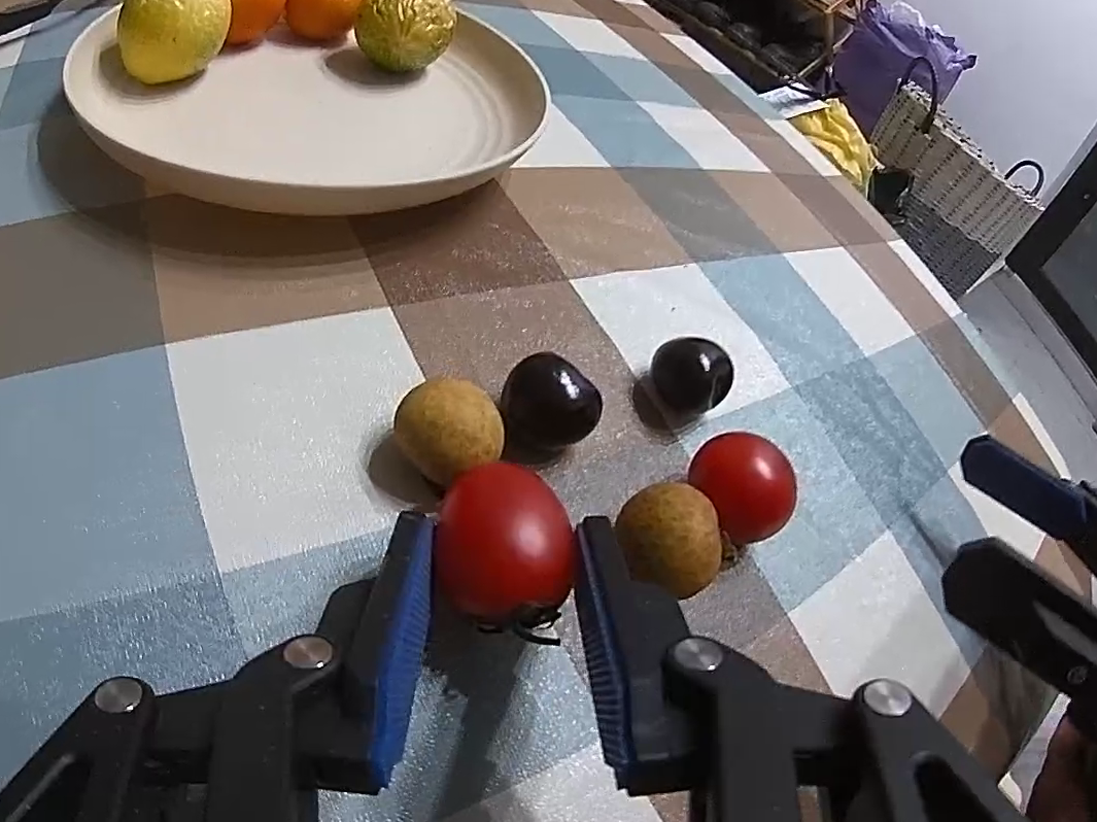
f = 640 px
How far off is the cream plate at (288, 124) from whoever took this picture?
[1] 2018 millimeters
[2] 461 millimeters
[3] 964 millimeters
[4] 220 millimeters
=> 4
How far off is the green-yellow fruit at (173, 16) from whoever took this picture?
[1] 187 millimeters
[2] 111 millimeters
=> 1
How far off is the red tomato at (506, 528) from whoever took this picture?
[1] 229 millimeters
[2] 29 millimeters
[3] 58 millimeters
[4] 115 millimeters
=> 4
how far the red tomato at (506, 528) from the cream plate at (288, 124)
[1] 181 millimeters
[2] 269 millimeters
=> 1
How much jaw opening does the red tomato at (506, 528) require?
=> 27 millimeters
